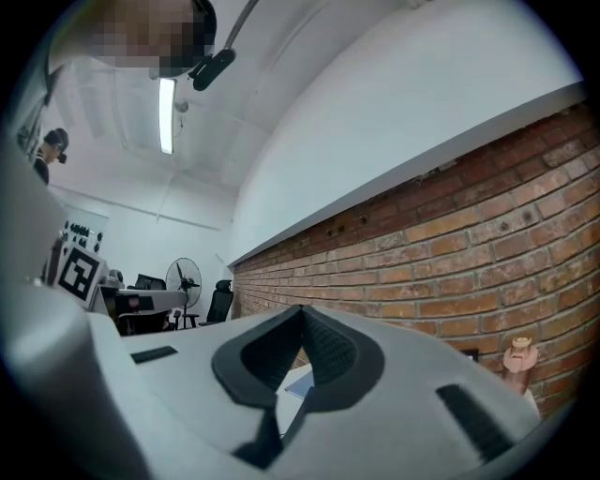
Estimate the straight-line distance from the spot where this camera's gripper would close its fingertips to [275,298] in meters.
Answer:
1.01

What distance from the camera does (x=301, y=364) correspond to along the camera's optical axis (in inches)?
24.72

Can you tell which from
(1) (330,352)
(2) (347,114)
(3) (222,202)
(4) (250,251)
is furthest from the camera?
(3) (222,202)

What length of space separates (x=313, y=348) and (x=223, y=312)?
198.2 centimetres

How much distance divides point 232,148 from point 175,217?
64.67 inches

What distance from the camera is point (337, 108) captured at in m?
0.62

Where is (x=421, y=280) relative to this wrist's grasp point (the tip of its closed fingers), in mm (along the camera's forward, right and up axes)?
(235, 364, -77)

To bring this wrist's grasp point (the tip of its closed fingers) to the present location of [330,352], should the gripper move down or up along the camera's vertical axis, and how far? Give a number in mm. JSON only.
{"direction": "down", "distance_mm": 17}

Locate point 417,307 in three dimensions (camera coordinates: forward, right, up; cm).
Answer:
(32.8, 34.5, -21.1)

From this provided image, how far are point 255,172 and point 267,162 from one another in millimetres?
550

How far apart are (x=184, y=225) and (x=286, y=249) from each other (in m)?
2.42

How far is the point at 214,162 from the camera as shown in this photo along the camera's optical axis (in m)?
2.21

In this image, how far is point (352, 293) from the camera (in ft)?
1.74

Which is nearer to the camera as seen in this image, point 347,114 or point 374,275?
point 374,275

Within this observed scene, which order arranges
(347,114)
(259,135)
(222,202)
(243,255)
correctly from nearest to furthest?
(347,114), (243,255), (259,135), (222,202)

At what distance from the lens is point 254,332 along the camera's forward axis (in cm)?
6.9

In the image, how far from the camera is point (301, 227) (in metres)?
0.77

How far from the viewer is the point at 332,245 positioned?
0.68 metres

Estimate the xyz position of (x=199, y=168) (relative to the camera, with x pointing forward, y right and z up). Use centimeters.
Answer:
(230.0, -206.0, 138.4)

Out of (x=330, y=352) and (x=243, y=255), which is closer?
(x=330, y=352)

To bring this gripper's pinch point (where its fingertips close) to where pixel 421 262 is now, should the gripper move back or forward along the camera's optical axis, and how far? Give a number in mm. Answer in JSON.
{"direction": "forward", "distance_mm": 248}

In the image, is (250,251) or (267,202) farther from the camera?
(250,251)

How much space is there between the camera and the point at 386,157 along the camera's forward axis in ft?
1.21

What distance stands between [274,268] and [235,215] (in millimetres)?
1910

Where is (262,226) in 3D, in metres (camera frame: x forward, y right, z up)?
(1.113, -0.316, 0.089)

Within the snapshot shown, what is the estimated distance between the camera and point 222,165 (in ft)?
7.53

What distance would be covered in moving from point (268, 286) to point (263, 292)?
0.377 ft
